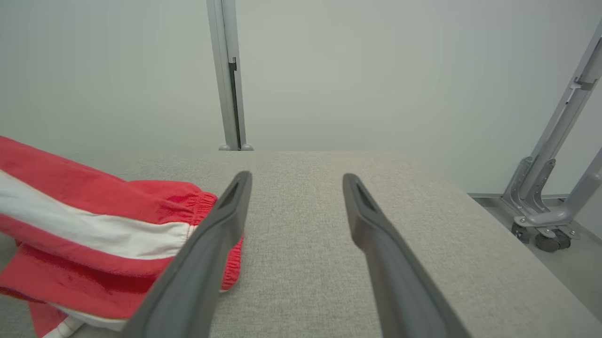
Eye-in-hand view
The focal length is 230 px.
The camera is separated from the garment at (93, 225) by 146 mm.
Relative to the camera, the spot at (63, 72) is deeper than the spot at (472, 272) by 382 mm.
The distance from the spot at (63, 72) to the garment at (93, 225) is 757 mm.
The scene depth at the spot at (505, 192) is 818 mm.
In this image, the depth of the spot at (297, 210) is roughly 285 mm.
Between the spot at (62, 100) and the spot at (289, 240), the greater distance from the camera belongs to the spot at (62, 100).
